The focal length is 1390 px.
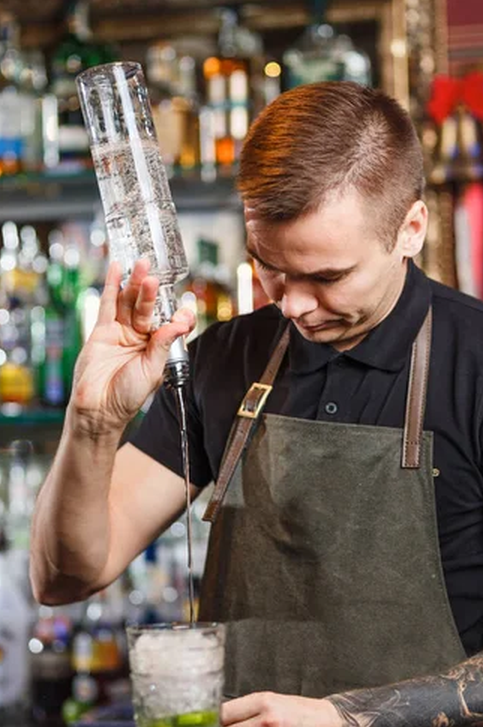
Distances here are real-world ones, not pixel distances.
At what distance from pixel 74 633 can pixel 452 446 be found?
5.58 feet

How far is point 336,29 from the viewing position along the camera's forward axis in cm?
344

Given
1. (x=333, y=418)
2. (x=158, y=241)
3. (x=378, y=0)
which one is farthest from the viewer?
(x=378, y=0)

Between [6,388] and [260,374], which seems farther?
[6,388]

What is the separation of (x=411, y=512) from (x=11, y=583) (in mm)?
1733

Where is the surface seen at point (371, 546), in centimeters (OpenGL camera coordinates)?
(17, -24, -184)

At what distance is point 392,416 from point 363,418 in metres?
0.04

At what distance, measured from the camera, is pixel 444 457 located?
1.82m

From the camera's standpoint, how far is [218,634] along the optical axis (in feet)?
4.33

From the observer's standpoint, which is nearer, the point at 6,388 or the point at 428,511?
the point at 428,511

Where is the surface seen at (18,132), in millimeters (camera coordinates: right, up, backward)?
(-545, 564, -3399)

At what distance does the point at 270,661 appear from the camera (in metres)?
1.85

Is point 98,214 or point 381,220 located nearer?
point 381,220

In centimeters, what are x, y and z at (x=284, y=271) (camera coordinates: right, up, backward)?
(5, 11, -168)

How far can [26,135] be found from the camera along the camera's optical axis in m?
3.41

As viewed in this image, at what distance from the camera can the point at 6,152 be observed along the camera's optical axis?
339cm

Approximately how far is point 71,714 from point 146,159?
193 centimetres

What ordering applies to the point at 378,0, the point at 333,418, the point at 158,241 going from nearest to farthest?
the point at 158,241, the point at 333,418, the point at 378,0

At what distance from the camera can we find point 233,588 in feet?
6.22

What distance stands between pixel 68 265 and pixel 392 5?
102cm

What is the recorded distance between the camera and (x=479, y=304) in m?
1.93

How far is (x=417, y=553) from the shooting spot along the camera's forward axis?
1.82 metres

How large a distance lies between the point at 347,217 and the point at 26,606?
1946 millimetres
